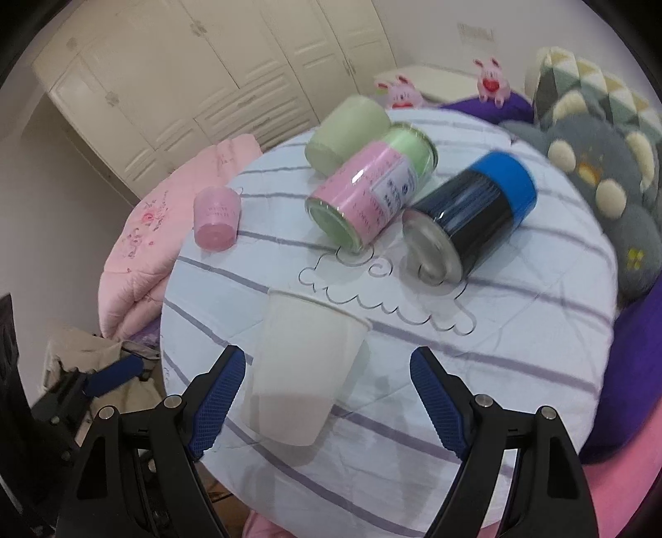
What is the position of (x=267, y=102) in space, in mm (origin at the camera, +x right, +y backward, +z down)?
(-429, -1479, -1318)

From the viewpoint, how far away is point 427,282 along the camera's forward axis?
192 mm

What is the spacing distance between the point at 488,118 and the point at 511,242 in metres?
0.65

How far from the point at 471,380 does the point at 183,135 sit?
82.89 inches

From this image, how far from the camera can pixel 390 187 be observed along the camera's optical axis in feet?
0.65

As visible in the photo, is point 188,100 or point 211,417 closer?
point 211,417

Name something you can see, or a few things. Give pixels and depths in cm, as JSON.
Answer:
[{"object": "cup", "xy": [302, 368], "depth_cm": 13.3}]

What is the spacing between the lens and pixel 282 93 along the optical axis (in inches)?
57.35

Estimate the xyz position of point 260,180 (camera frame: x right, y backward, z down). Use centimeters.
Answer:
(-10.6, -37.9, -16.7)

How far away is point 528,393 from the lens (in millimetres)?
117

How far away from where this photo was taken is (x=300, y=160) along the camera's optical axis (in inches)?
14.34

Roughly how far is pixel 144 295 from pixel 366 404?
3.167ft

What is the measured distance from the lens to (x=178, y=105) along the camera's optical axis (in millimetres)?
1261

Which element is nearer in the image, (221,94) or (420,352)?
(420,352)

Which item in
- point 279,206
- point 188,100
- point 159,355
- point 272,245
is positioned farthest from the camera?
point 188,100

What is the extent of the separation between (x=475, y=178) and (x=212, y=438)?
21.1 cm

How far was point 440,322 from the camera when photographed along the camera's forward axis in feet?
0.56

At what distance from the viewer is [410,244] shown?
7.49 inches
